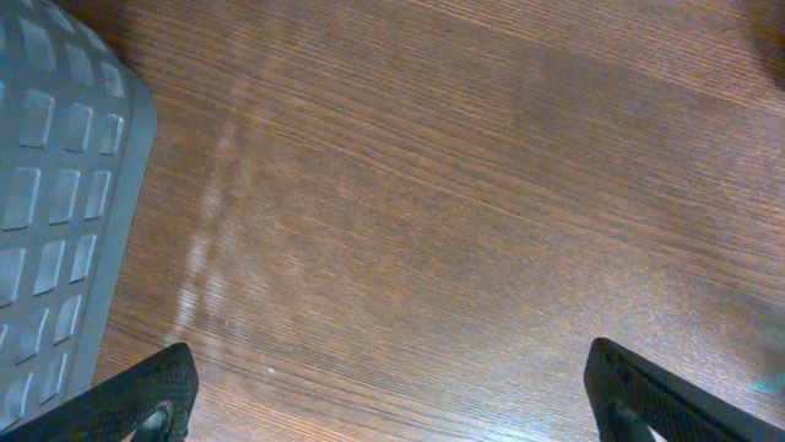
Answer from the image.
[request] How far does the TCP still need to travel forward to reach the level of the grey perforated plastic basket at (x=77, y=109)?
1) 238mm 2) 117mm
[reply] 2
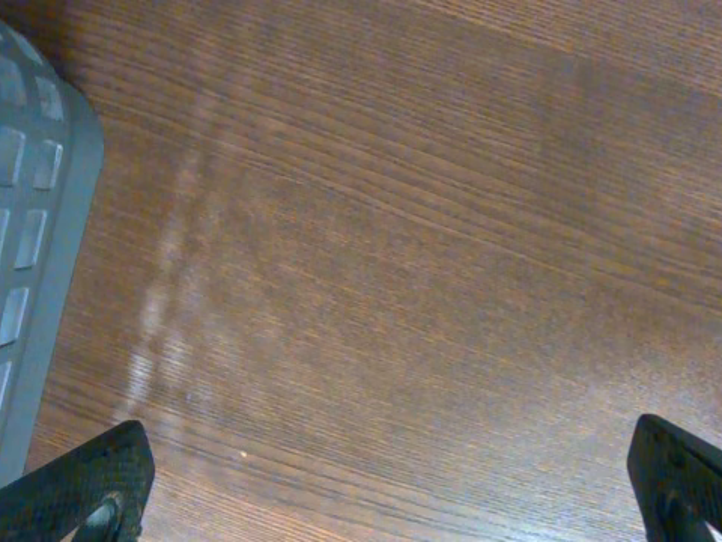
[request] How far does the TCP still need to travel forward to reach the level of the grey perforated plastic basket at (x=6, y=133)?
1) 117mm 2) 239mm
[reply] 1
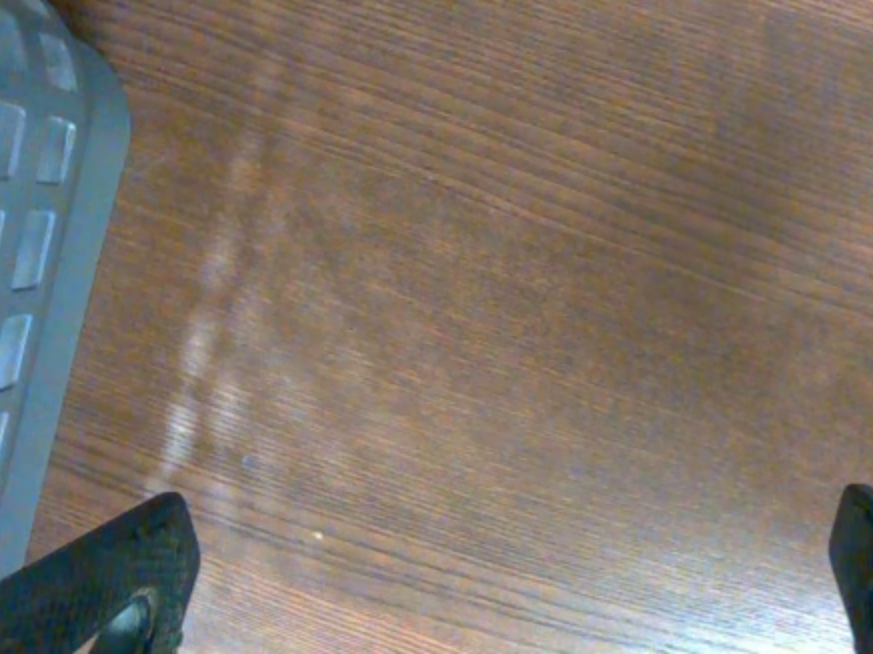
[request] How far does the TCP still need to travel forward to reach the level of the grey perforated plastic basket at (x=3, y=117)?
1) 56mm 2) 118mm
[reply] 2
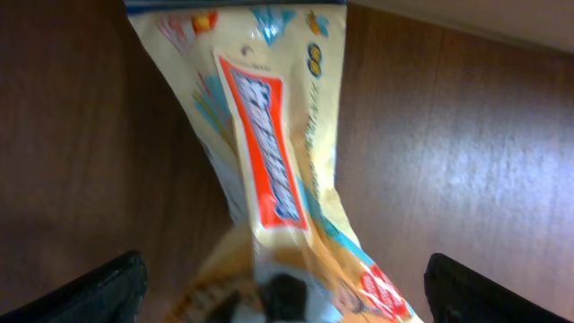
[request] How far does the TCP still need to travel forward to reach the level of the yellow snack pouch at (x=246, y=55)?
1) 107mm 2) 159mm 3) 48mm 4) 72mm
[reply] 4
